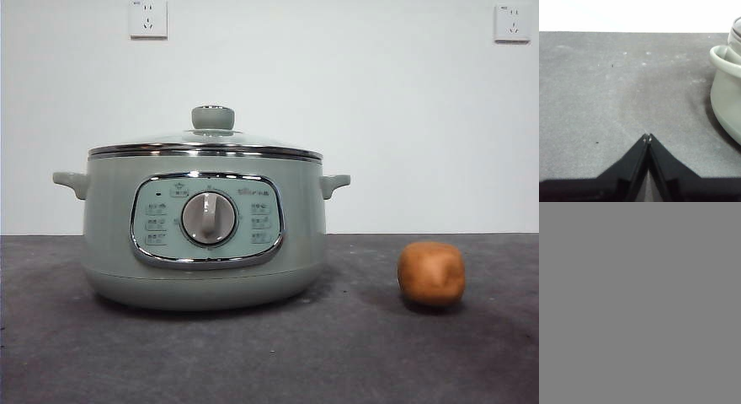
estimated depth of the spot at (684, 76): 43.8 centimetres
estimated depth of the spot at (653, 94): 37.4 centimetres
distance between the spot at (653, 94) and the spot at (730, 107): 15.8 centimetres
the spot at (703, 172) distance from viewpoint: 23.4 centimetres
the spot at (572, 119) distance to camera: 31.0 centimetres
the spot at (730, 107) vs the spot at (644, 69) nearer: The spot at (730, 107)
